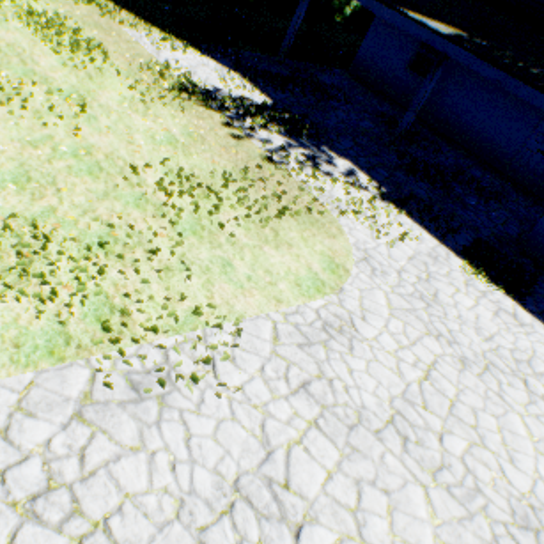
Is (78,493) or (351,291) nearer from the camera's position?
(78,493)

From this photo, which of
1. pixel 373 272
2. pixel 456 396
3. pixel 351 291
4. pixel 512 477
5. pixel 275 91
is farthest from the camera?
pixel 275 91

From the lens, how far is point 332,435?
5.94 metres

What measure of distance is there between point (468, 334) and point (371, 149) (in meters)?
6.97

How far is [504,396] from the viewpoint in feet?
26.0

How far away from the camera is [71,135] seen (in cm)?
878

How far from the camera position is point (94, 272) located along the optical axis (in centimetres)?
642

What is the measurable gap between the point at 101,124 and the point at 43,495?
691 centimetres

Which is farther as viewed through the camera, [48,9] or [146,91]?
[48,9]

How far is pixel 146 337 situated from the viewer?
5928 millimetres

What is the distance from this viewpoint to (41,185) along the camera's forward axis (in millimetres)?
7365

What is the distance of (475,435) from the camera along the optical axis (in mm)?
6967

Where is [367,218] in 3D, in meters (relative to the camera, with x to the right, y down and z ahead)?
(1.76, -0.99, 10.79)

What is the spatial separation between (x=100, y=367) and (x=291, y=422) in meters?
2.02

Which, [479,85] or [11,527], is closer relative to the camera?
[11,527]

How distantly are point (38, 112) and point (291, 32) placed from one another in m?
10.7

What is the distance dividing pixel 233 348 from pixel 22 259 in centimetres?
250

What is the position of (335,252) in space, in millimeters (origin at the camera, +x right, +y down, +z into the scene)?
(1008, -307, 9282)

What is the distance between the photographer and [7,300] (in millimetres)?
5523

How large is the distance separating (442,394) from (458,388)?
1.23 ft

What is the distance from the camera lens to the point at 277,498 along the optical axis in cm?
502

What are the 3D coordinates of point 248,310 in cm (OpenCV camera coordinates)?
(-30, 49, 706)

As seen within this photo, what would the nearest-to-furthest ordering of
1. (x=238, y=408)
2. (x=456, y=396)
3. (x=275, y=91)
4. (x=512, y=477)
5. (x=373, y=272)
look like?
1. (x=238, y=408)
2. (x=512, y=477)
3. (x=456, y=396)
4. (x=373, y=272)
5. (x=275, y=91)
